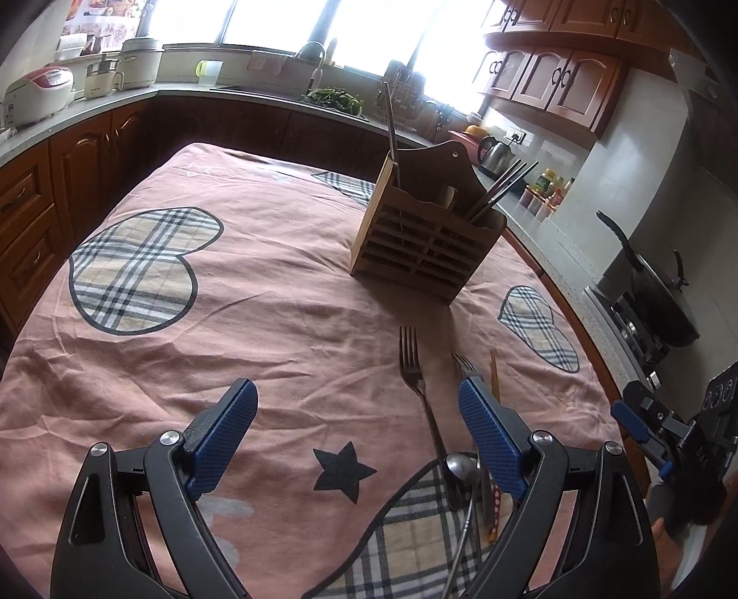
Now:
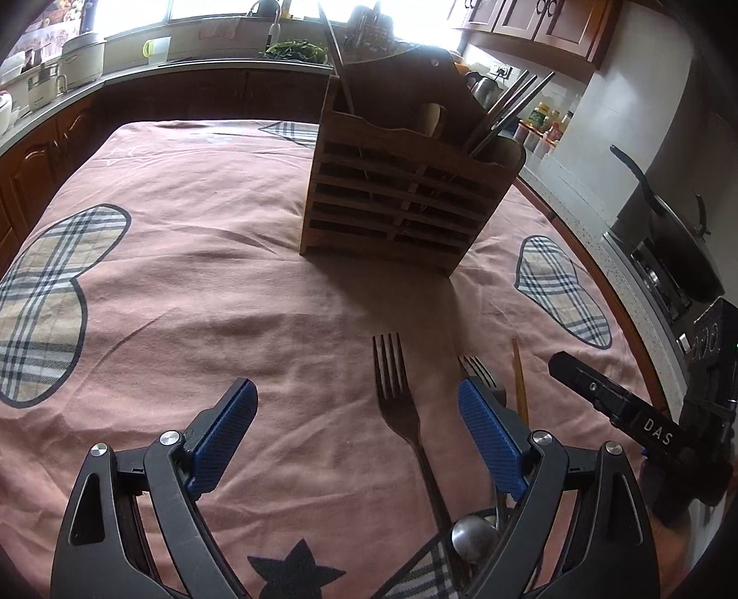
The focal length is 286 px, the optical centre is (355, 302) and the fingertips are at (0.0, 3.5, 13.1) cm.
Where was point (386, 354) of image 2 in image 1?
[405, 342]
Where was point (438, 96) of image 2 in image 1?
[454, 180]
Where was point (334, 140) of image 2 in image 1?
[388, 205]
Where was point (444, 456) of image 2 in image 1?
[441, 408]
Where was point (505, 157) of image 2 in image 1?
[493, 224]
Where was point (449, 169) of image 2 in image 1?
[455, 230]
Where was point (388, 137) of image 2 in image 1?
[420, 206]
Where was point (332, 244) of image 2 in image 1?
[373, 271]
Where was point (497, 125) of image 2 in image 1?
[492, 200]
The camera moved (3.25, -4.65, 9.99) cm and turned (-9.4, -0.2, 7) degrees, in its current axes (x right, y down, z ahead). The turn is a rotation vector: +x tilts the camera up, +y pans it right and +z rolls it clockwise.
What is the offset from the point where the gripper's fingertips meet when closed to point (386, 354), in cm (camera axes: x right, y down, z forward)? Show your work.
In image 1: (405, 342)
Lens distortion: small
Without the rotation = (405, 342) rotated by (9.4, 0.2, -7) degrees = (407, 289)
Shift in y = 289 − 354 = -65 px
Pixels from centre = 289 − 302 = -13 px
Depth = (focal length × move down − pixels from centre × move ahead) ÷ shift = (286 × (-4.65) − (-13) × 9.99) ÷ (-65) = (-1329.9 − (-129.87)) ÷ (-65) = -1200.03 ÷ (-65) = 18.5 cm
Right of the camera = (x − centre x) × depth ÷ focal length = (386 − 355) × 18.5 ÷ 286 = 2.0 cm
Down from the camera = (y − centre y) × depth ÷ focal length = (354 − 302) × 18.5 ÷ 286 = 3.4 cm
Offset = (right, down, depth) − fingertips = (2.0, 3.4, 18.5) − (0.0, 3.5, 13.1) = (2.0, -0.1, 5.4) cm
Between the fingers? no
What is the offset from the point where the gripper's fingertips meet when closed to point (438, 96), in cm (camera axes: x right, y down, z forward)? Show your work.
In image 1: (454, 180)
Lens distortion: too large to triangulate
Depth ≈ 17.5 cm
Right of the camera ≈ 6.6 cm
Down from the camera ≈ -16.2 cm
Offset = (right, down, depth) − fingertips = (6.6, -16.2, 17.5) − (0.0, 3.5, 13.1) = (6.6, -19.7, 4.4) cm
Between the fingers? no
